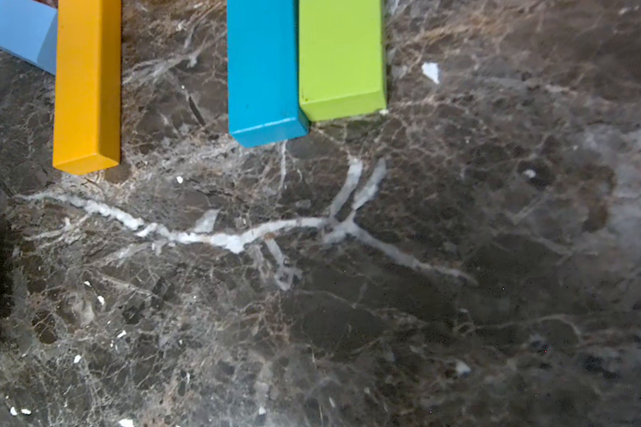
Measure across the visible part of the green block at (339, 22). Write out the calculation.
True span ≈ 3.1 cm
Edge pixels: (299, 23), (382, 21)
Span in the image = √((382 − 299)² + (23 − 21)²) = 83 px
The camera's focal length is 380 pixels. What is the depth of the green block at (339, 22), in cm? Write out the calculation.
Distance = focal length × true span / span in the image = 380 × 3.1 / 83 = 14.2 cm
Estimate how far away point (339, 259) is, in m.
0.141
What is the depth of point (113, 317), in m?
0.177
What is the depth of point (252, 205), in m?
0.157
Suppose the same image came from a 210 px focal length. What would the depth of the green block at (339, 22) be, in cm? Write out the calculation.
Distance = focal length × true span / span in the image = 210 × 3.1 / 83 = 7.8 cm
